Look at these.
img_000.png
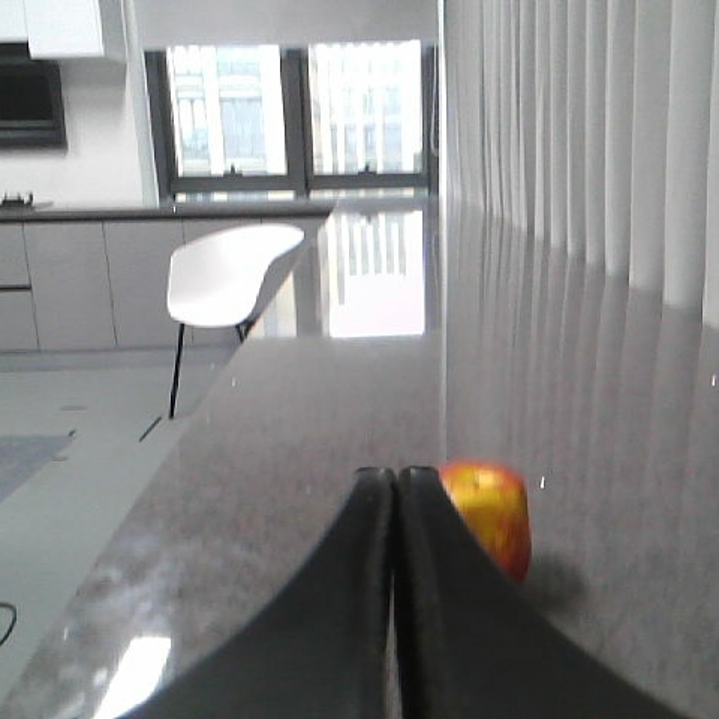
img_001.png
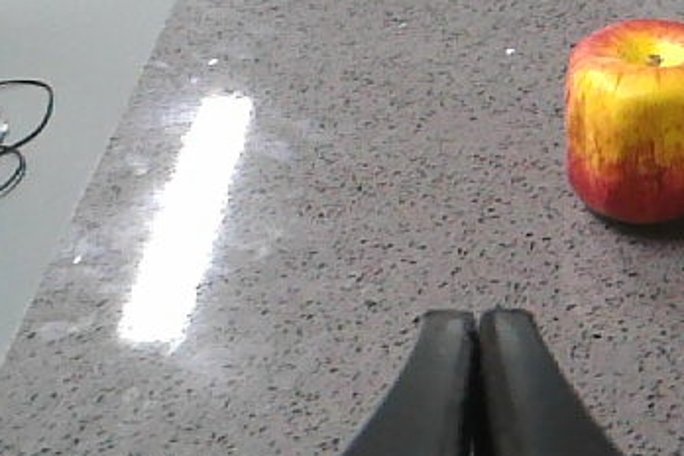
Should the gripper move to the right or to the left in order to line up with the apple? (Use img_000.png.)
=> right
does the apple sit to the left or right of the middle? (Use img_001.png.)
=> right
